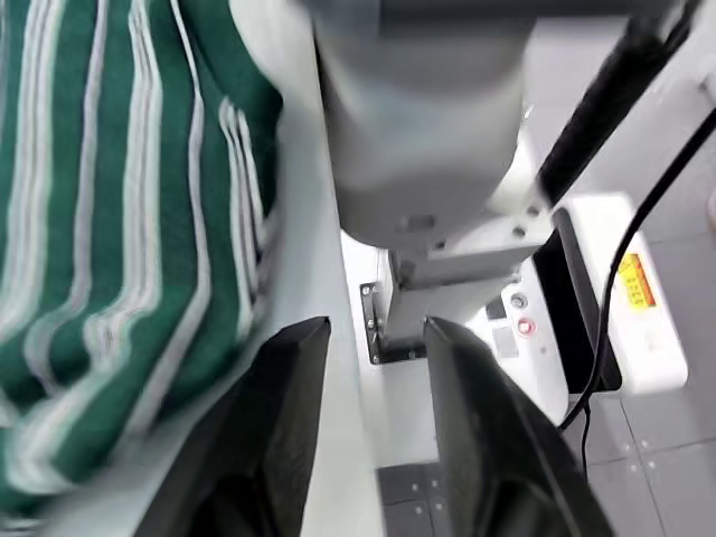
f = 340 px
(1) Tell me the distance from the camera to the spot at (175,161).
Solution: Close to 12.4 cm.
(2) distance camera the spot at (290,78)
Solution: Close to 13.4 cm.
(3) What's the camera's distance to the spot at (423,281)?
Solution: Somewhere near 25.8 cm.
(4) In this picture, how far from the camera is the spot at (41,100)?
Solution: Estimated at 12.1 cm.
(5) Please report the distance between the lens and the spot at (204,184).
Solution: It's 12.5 cm away.
(6) Judge whether the spot at (112,171) lies more than 20 cm away from the camera.
Solution: No
